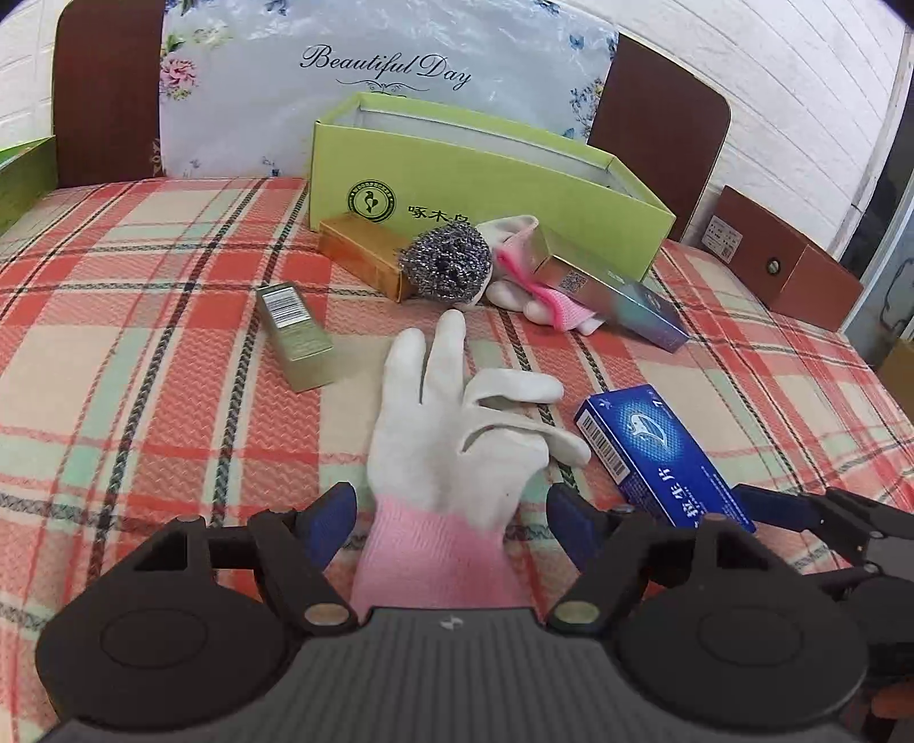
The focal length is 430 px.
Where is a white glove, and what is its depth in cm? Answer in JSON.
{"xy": [443, 452], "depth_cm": 17.5}
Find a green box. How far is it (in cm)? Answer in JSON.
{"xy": [407, 163], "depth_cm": 26.3}
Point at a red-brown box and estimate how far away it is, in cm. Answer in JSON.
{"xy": [782, 267], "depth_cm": 41.7}
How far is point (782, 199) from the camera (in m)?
0.529
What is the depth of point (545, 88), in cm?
37.4
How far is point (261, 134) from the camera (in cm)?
35.7
